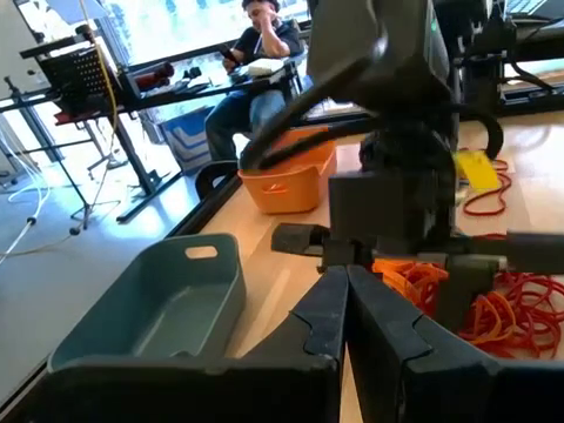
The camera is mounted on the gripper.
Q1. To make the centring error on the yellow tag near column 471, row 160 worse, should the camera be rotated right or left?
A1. left

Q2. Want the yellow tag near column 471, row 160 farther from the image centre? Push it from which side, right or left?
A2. left

